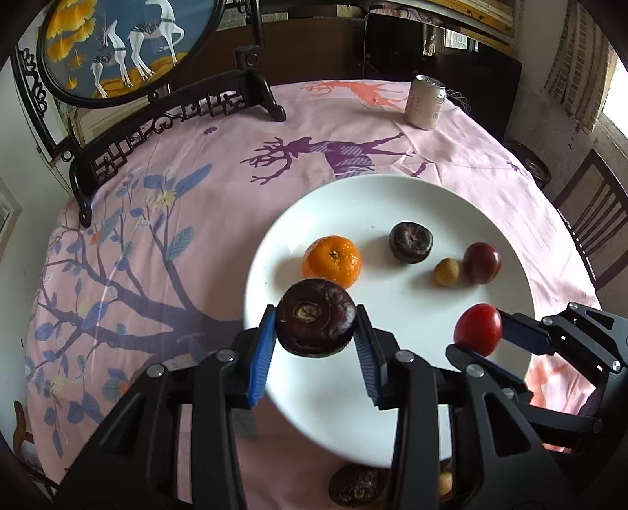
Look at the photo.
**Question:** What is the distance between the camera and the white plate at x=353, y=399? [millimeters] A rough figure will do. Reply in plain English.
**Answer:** Somewhere near 148mm.

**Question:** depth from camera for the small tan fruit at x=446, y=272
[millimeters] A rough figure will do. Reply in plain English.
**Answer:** Close to 181mm.

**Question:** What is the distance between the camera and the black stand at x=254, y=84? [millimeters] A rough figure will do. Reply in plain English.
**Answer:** I'd estimate 337mm.

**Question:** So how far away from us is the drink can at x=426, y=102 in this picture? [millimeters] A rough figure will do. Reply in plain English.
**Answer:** Around 311mm.

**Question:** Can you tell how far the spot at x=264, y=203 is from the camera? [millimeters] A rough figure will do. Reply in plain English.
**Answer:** Roughly 247mm.

